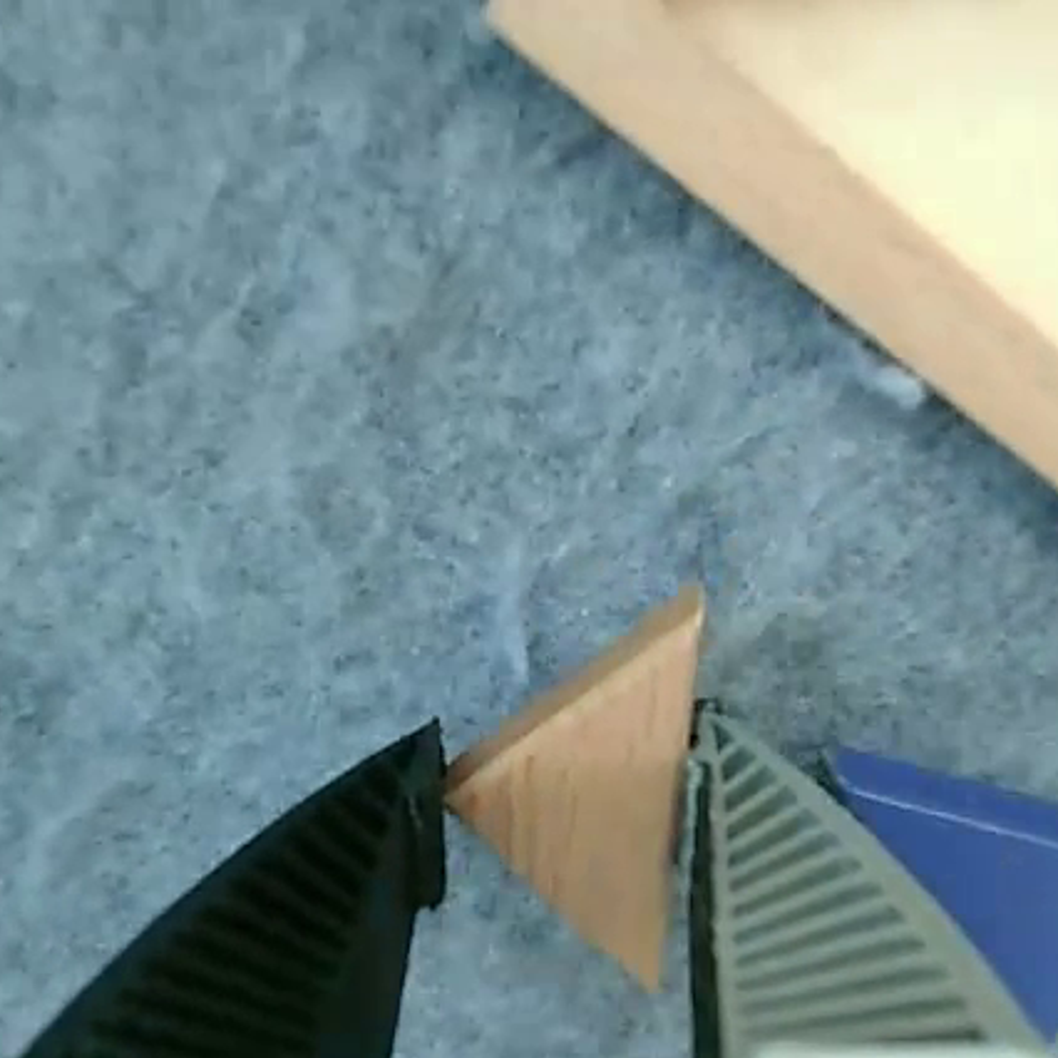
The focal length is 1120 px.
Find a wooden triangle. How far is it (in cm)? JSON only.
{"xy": [572, 793], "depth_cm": 12.0}
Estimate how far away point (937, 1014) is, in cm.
8.1
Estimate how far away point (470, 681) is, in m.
0.132
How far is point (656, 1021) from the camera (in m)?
0.158
